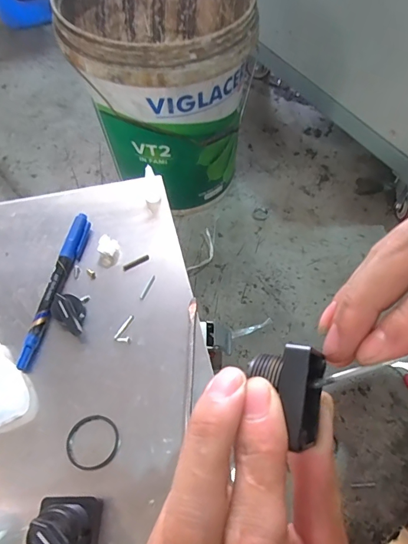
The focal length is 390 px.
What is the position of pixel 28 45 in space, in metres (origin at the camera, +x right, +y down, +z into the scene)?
(-0.510, -0.659, 1.237)

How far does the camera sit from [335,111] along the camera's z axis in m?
0.813

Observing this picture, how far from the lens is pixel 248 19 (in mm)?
587

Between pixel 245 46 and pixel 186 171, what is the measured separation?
0.227 metres

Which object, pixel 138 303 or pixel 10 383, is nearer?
pixel 10 383

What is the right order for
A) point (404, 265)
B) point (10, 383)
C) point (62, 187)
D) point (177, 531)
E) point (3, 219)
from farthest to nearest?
1. point (62, 187)
2. point (3, 219)
3. point (10, 383)
4. point (404, 265)
5. point (177, 531)

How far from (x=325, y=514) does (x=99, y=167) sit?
2.987ft

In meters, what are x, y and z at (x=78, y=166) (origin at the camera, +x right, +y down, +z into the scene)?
(-0.287, -0.240, 0.944)

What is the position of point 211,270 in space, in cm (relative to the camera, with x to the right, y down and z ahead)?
(1.8, 0.0, 76.3)

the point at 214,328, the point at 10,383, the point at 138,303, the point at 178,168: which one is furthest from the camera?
the point at 178,168

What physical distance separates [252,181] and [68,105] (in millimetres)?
545

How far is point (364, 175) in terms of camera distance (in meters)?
0.887

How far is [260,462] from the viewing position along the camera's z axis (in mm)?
113

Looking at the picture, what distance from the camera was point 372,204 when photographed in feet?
2.788

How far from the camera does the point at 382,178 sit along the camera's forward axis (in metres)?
0.875

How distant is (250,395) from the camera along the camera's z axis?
127 millimetres

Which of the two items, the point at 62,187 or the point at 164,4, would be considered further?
the point at 62,187

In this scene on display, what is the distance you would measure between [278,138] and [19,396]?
0.871 meters

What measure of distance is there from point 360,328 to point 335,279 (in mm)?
635

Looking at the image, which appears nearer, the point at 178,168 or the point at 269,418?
the point at 269,418

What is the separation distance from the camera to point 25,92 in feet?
3.657

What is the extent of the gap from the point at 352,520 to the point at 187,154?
25.30 inches

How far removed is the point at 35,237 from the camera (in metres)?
0.353
